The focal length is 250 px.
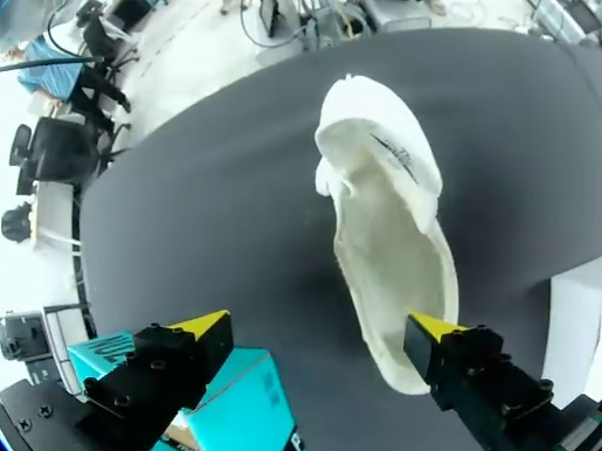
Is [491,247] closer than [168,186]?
Yes

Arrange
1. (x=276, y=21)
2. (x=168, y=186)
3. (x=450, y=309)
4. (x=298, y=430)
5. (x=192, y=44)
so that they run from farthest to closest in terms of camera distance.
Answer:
1. (x=192, y=44)
2. (x=276, y=21)
3. (x=168, y=186)
4. (x=298, y=430)
5. (x=450, y=309)

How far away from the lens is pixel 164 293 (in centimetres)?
35.3

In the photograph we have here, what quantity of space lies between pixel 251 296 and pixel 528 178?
0.361 metres

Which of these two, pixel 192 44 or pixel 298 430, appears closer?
pixel 298 430

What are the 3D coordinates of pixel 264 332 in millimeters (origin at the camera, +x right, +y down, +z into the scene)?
(-47, 133, 286)

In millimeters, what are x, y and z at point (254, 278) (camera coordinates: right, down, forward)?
(-57, 64, 293)

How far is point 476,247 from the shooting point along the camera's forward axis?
0.679 ft

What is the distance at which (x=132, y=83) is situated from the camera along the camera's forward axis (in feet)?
6.114

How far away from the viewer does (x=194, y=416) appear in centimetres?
14.0

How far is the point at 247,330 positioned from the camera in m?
0.294

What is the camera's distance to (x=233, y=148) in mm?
315

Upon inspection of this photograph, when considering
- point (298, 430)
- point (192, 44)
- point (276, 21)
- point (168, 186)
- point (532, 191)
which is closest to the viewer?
point (532, 191)

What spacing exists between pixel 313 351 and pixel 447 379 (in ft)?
0.751

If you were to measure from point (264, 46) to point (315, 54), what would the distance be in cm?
73.8

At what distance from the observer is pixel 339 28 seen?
0.849 metres

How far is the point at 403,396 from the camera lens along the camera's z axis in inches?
8.73

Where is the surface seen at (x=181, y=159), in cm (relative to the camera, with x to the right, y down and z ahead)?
(-19.1, -10.3, 35.1)

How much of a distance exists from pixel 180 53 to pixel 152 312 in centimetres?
224.2

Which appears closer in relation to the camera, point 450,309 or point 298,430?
point 450,309

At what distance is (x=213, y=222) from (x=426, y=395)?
1.143ft

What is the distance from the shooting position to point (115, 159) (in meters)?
1.653

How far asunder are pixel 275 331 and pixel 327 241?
0.129 meters
